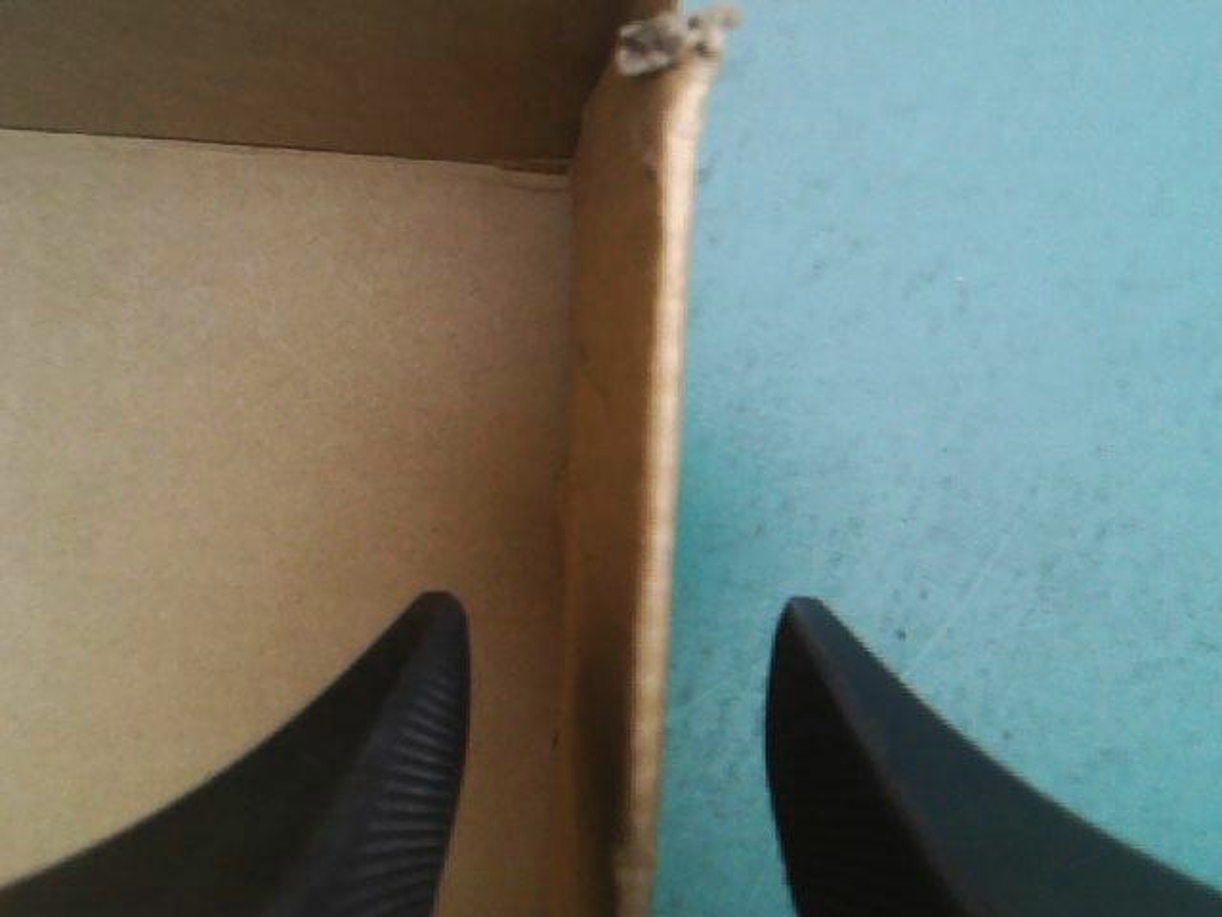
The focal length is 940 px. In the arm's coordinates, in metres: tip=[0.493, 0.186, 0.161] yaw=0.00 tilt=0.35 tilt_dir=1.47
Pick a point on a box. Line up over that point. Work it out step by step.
Box: at (340, 352)
Spot straight below the gripper: (619, 662)
Error right in the image ≈ -0.053 m
Error up in the image ≈ 0.043 m
Image right, in the arm's axes = (cos(yaw), sin(yaw)) = (cos(0.00), sin(0.00)) = (1.000, 0.000)
Image up, in the arm's axes = (-sin(yaw), cos(yaw)) = (0.000, 1.000)
Move = error right × image right + error up × image up = -0.053 × (1.000, 0.000) + 0.043 × (0.000, 1.000) = (-0.053, 0.043) m
Goal = tip + move = (0.493, 0.186) + (-0.053, 0.043) = (0.440, 0.229) m
Distance to move = √((-0.053)² + 0.043²) = 0.068 m
Lined up before moving (within 0.02 m)? 0.068 ≥ 0.02, so no
